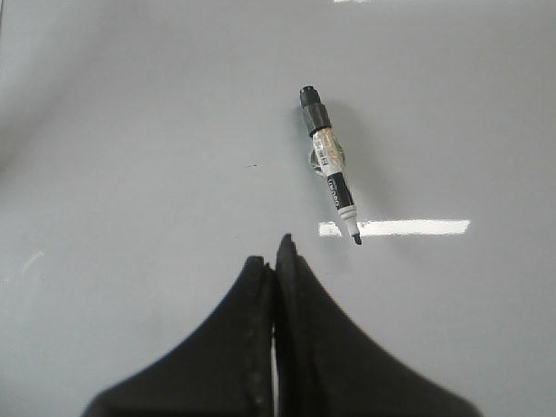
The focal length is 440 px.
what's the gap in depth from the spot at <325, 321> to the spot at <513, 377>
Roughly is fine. The spot at <513, 377> is 26 cm farther back.
